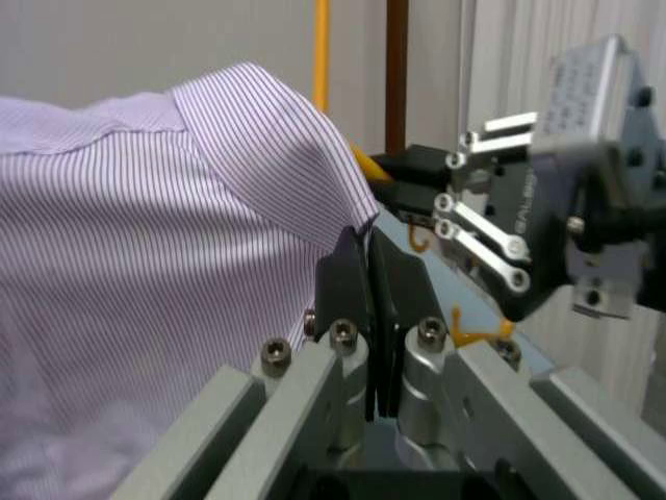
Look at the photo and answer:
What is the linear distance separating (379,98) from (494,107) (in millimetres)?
356

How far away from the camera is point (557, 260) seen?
165 mm

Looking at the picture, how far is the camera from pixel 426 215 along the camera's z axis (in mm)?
214

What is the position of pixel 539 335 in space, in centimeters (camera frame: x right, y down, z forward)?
(64.1, 19.2, 102.7)

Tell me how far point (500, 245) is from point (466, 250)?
1.8 centimetres

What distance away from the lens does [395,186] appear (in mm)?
227

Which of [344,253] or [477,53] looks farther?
[477,53]

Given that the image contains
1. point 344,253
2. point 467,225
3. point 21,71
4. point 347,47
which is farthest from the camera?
point 347,47

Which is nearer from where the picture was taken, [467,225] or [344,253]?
[344,253]

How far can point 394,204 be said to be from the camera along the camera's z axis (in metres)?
0.223

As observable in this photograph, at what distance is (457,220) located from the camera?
19.5 centimetres

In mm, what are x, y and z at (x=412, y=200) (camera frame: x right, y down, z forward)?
(53, -25, 219)

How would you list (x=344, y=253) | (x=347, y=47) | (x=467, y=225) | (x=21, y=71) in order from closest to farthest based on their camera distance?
(x=344, y=253) → (x=467, y=225) → (x=21, y=71) → (x=347, y=47)

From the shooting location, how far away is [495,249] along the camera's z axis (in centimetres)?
18.0

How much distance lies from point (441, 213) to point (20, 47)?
1.945 feet

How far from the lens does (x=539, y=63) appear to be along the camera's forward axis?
2.792 feet

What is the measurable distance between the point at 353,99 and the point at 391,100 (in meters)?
0.114

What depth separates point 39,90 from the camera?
482 millimetres

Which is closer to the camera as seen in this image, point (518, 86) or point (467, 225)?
point (467, 225)

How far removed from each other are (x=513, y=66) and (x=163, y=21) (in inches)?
33.48

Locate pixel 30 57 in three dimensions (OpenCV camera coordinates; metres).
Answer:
(-0.422, -0.205, 0.470)

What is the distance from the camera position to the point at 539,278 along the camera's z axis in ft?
0.550

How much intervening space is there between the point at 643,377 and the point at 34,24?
1351 mm
